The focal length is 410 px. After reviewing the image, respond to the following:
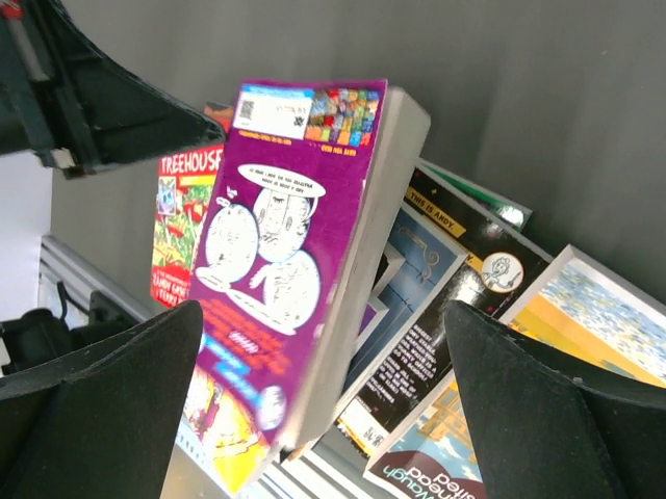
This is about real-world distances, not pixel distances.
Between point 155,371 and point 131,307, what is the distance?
493 mm

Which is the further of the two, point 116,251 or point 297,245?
point 116,251

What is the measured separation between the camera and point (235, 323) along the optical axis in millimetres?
258

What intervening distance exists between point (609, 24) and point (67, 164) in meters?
0.305

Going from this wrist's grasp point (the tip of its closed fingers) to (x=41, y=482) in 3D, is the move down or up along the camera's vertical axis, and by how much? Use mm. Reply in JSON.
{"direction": "down", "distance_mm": 18}

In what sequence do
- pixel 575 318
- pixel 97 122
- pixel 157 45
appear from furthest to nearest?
pixel 157 45 → pixel 97 122 → pixel 575 318

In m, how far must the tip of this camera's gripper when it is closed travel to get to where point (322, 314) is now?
0.070

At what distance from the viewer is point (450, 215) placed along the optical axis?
0.819 feet

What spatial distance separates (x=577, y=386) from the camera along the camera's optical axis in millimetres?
74

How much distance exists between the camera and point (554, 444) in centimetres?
7.8

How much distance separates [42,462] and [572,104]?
0.925 ft

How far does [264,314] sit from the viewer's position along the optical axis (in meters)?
0.243

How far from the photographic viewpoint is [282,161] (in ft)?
0.786

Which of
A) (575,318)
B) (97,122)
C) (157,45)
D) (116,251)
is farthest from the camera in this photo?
(116,251)

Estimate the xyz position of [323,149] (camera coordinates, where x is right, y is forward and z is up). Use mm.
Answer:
(-5, 219, 56)

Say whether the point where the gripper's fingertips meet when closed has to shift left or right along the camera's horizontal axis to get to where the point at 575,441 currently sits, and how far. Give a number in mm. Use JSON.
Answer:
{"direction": "right", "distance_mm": 47}

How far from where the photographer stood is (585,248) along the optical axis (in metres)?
0.240

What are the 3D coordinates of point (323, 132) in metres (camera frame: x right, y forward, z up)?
(-0.005, 0.220, 0.065)

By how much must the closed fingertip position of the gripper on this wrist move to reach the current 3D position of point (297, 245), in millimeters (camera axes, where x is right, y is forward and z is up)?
(-16, 80, 24)

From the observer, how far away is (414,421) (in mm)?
255

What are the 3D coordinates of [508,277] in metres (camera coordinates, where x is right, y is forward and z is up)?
(0.101, 0.234, -0.014)

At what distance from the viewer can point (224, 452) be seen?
312 mm

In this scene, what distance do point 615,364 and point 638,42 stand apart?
0.171 m

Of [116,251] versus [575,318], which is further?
[116,251]

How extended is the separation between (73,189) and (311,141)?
563 millimetres

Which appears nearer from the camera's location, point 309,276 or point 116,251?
point 309,276

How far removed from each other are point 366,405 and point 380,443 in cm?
2.9
